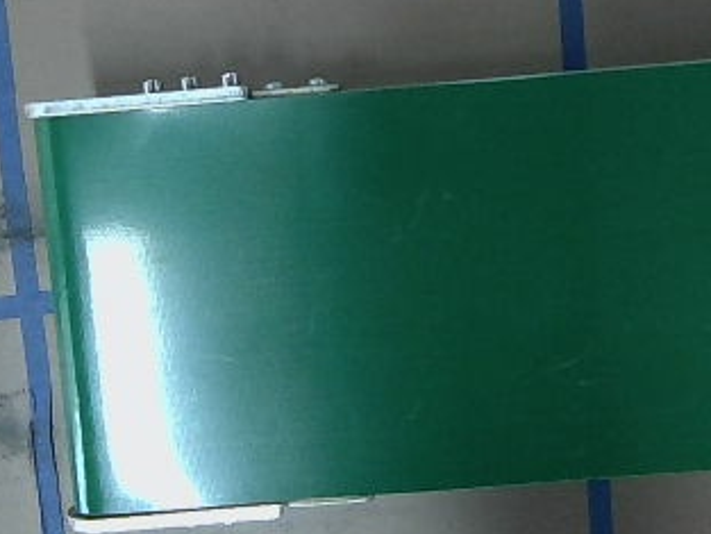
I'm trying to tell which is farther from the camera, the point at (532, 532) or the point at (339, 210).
the point at (532, 532)
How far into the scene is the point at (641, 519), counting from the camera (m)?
0.475 metres
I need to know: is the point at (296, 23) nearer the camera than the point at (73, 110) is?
no
